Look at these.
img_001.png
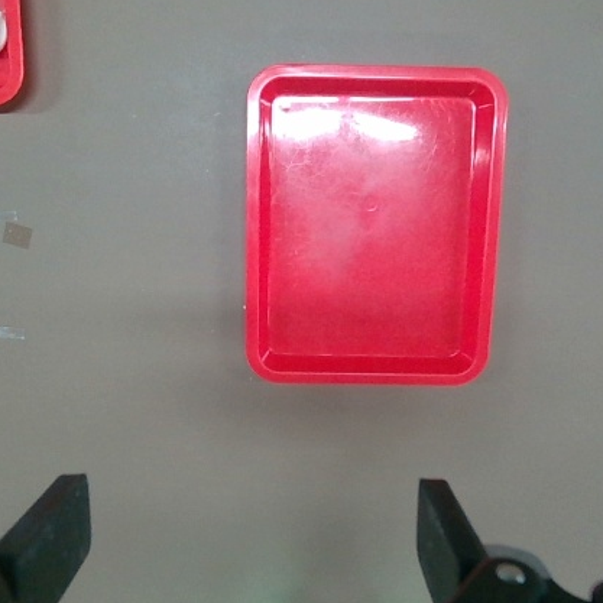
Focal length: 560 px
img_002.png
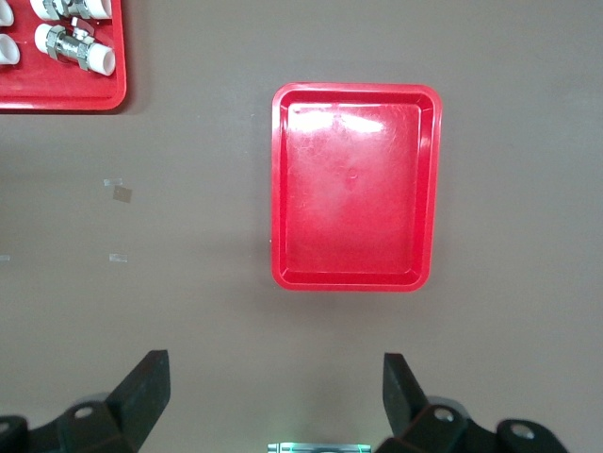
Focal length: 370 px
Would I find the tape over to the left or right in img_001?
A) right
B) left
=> B
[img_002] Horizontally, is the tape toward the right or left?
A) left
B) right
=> A
